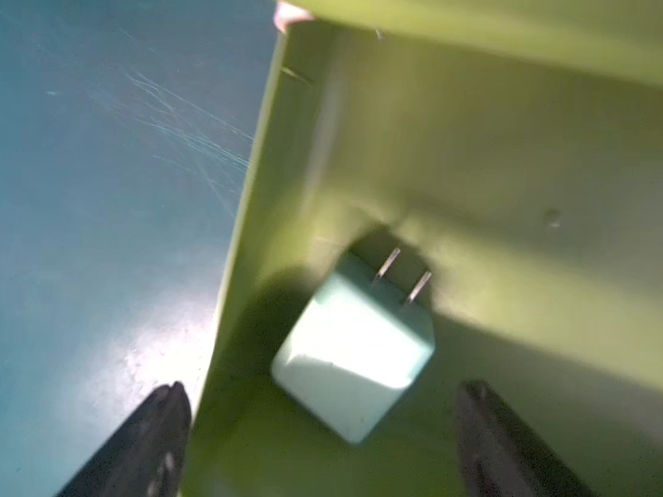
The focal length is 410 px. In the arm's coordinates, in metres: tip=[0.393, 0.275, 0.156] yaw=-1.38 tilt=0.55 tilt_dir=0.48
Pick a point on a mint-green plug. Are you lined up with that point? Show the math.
Mint-green plug: pixel (352, 348)
Going straight down, the gripper lands at: (349, 353)
Gap right in the image ~ 0.001 m
Gap up in the image ~ 0.003 m
Image right, in the arm's axes = (cos(yaw), sin(yaw)) = (cos(-1.38), sin(-1.38)) = (0.190, -0.982)
Image up, in the arm's axes = (-sin(yaw), cos(yaw)) = (0.982, 0.190)
Move = gap right * image right + gap up * image up = 0.001 * (0.190, -0.982) + 0.003 * (0.982, 0.190) = (0.003, 0.000) m
Goal = tip + move = (0.393, 0.275) + (0.003, 0.000) = (0.396, 0.275) m
Distance to move = sqrt(0.003**2 + 0.000**2) = 0.003 m
Lined up (within 0.02 m)? 0.003 < 0.02, so yes
